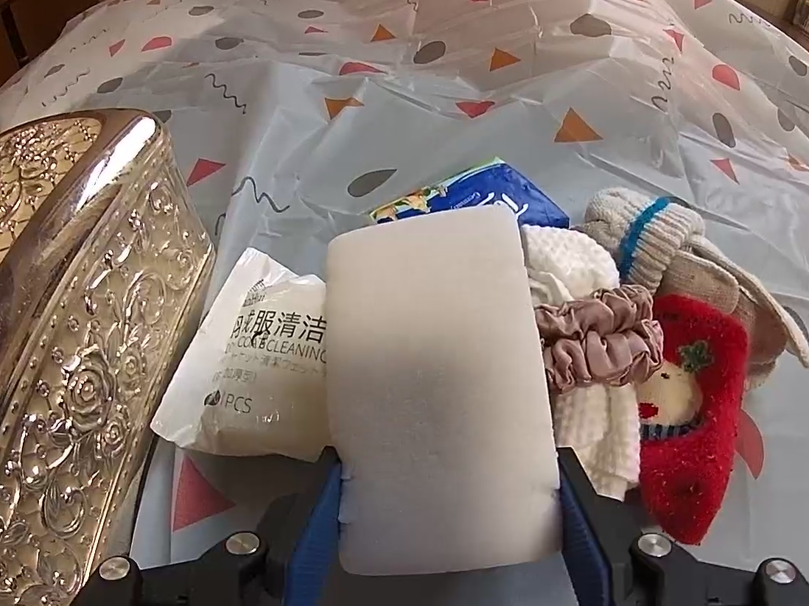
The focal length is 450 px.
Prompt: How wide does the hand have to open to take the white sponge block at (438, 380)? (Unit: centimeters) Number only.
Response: 5.6

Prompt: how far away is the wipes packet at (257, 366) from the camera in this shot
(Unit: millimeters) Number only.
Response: 145

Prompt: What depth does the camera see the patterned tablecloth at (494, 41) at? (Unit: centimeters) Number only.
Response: 30.4

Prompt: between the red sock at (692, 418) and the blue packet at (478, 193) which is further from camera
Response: blue packet

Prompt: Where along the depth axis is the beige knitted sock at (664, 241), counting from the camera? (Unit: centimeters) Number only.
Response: 17.0

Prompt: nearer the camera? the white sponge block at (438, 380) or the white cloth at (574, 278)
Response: white sponge block

